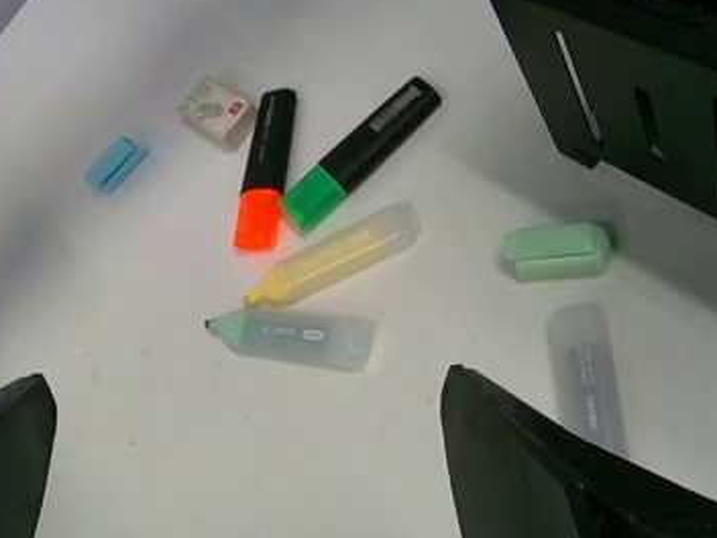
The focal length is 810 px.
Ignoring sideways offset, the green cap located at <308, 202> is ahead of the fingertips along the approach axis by 23.6 centimetres.
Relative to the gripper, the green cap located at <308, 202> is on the right.
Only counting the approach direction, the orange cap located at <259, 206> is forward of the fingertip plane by 24.9 centimetres.
